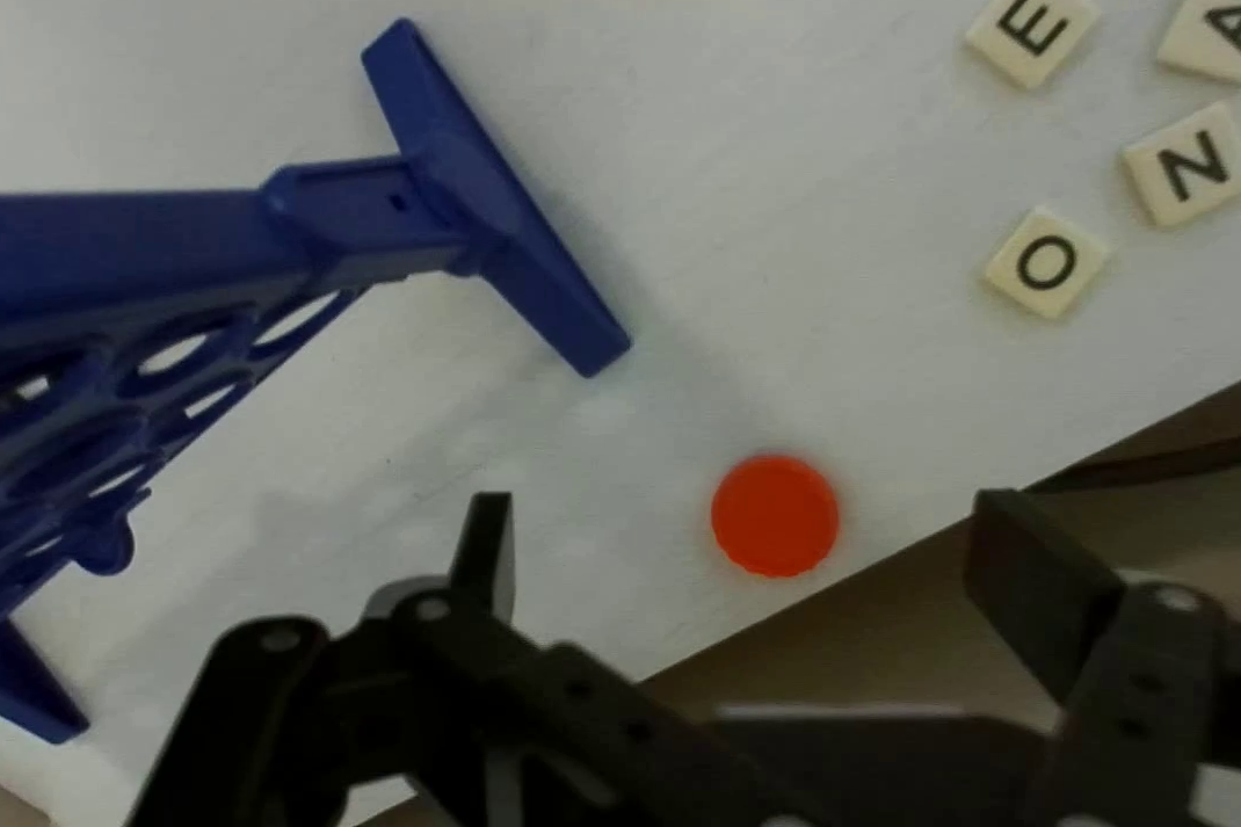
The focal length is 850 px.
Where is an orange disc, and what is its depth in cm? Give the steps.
Pixel: (774, 506)
Edges: (711, 516), (837, 516)
Span in pixels = 837 − 711 = 126 px
Real span ≈ 3.1 cm
Depth = focal length × real span ÷ span in pixels = 850 × 3.1 ÷ 126 = 20.9 cm
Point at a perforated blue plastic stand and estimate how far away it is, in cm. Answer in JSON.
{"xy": [67, 324], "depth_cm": 10.7}
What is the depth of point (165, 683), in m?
0.307
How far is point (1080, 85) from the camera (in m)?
0.176
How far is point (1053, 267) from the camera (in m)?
0.184
